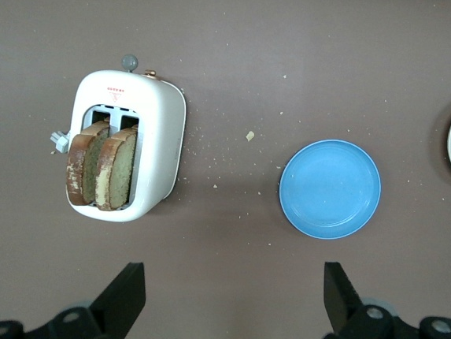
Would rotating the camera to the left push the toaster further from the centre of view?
no
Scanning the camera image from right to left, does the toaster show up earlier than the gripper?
no
